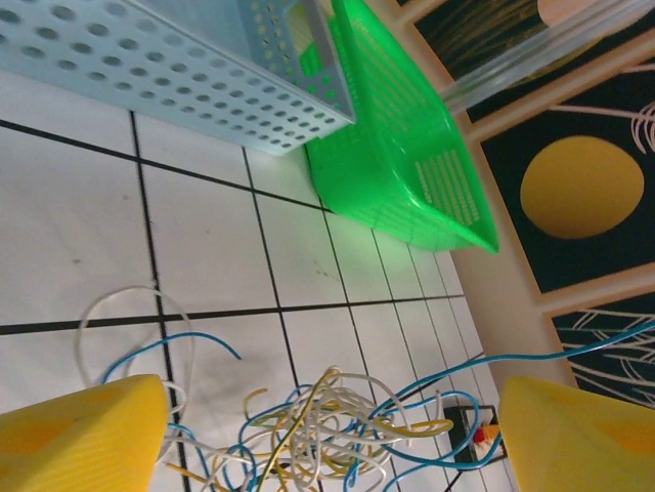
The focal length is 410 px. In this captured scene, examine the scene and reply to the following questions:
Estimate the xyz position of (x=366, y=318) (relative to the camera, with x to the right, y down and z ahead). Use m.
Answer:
(0.041, 0.070, 0.406)

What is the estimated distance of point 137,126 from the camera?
0.846 feet

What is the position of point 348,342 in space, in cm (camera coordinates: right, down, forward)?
(2.1, 8.5, 36.5)

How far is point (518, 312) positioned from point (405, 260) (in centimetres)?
31.3

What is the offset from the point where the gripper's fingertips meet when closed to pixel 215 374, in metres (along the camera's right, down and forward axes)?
(-0.067, 0.040, 0.145)

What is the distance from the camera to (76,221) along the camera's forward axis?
204mm

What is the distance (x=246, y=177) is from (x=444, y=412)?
352mm

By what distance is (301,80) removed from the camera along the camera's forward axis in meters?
0.368

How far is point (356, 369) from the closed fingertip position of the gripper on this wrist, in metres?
0.277

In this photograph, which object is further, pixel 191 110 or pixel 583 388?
pixel 583 388

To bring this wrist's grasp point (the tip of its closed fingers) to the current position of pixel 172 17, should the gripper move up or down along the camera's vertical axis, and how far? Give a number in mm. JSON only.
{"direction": "up", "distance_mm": 145}

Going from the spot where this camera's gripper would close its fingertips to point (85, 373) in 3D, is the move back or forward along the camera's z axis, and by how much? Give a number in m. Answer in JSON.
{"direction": "forward", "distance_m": 0.089}

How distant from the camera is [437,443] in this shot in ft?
1.412

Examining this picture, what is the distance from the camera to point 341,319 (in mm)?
369

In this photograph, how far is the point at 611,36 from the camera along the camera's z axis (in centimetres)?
67.7

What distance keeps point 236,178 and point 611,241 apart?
63.8 centimetres

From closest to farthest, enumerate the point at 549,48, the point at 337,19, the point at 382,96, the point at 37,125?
the point at 37,125
the point at 337,19
the point at 382,96
the point at 549,48

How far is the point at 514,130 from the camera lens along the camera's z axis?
755 millimetres

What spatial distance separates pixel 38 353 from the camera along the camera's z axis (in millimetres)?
171

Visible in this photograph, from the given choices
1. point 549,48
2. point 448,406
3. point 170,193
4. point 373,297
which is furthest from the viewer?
point 549,48

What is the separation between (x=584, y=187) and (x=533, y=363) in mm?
315

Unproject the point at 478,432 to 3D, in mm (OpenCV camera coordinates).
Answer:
(181, 217, 476)

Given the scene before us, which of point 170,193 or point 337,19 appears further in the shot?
point 337,19

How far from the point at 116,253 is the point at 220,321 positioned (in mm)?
75

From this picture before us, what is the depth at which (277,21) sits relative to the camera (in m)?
0.386

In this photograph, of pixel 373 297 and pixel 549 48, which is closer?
pixel 373 297

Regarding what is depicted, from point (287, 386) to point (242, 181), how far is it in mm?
160
